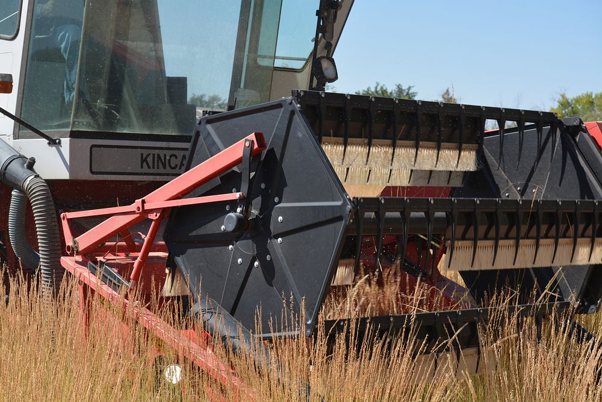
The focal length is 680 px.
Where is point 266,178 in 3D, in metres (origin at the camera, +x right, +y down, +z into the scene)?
(-0.15, -0.10, 2.95)

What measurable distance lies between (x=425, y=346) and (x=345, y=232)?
3.26ft

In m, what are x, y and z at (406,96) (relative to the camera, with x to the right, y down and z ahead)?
(4.43, -4.42, 28.88)

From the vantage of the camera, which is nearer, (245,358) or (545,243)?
(245,358)

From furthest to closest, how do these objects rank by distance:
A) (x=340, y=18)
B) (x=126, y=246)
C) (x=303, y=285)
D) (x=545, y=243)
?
(x=340, y=18)
(x=126, y=246)
(x=545, y=243)
(x=303, y=285)

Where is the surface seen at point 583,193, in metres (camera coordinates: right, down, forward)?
(1.59, -0.04, 3.85)

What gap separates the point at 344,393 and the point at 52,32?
2908 millimetres

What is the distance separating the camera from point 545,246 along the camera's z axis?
3338 mm

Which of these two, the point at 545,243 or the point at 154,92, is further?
the point at 154,92

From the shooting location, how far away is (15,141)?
14.7ft

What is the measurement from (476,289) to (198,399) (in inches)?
82.1

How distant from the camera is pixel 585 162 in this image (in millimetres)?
3869

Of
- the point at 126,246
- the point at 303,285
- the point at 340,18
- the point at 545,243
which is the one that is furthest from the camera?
the point at 340,18

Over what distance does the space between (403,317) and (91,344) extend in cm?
148

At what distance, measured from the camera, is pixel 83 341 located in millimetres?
3379

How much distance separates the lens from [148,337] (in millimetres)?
3184

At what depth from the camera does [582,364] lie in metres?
3.12

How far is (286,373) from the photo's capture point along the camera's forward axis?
2.63 m

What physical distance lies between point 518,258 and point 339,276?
1.00 m

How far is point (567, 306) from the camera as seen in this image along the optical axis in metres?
3.66

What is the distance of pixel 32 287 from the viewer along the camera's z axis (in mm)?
3717

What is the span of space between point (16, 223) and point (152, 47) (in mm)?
1352

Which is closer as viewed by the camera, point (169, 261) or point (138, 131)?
point (169, 261)
